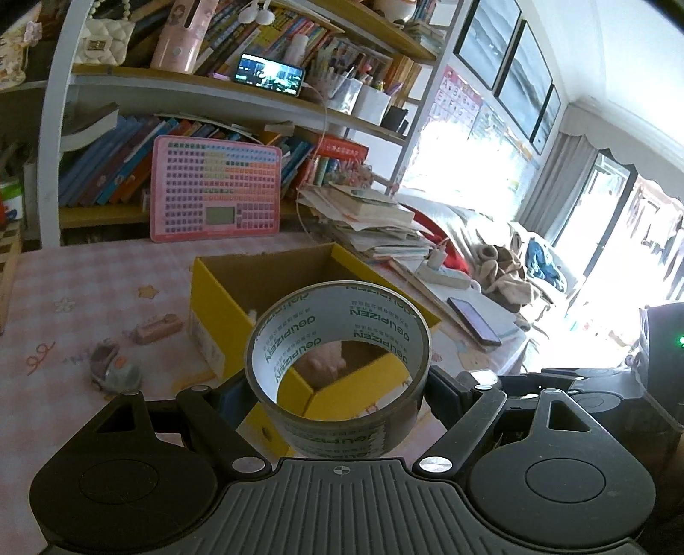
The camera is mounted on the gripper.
> How far away from the viewer does the surface at (164, 55) sit (cm)?
37.7 cm.
> How far does the pinkish block at (156, 329) lie from the point of view of this shot (cm)?
36.0 cm.
> Which sits further from the lens, the surface at (115, 170) or the surface at (472, 190)?
The surface at (472, 190).
> What's the range from the camera to the surface at (490, 101) (cm)?
157.7 cm.
> What's the camera depth reading for the surface at (197, 436) (cm)?
7.2 cm.
